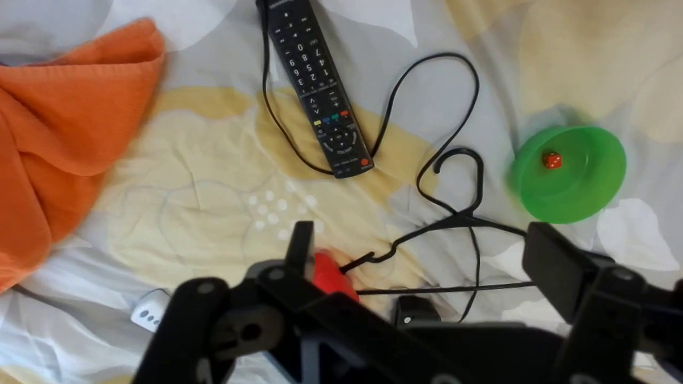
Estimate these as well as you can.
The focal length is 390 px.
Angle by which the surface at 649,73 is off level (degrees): 0
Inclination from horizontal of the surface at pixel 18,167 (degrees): 48
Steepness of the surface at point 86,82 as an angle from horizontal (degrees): 7
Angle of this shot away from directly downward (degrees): 28
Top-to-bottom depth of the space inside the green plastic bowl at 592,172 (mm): 32
